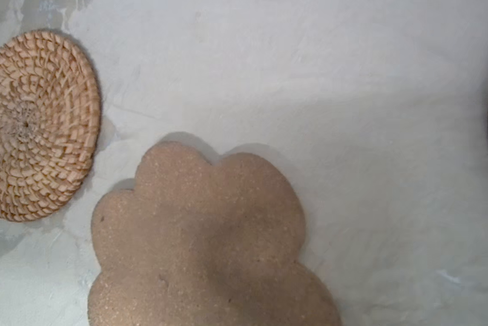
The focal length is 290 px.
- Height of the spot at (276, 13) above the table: 0.0 inches
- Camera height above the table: 5.0 inches
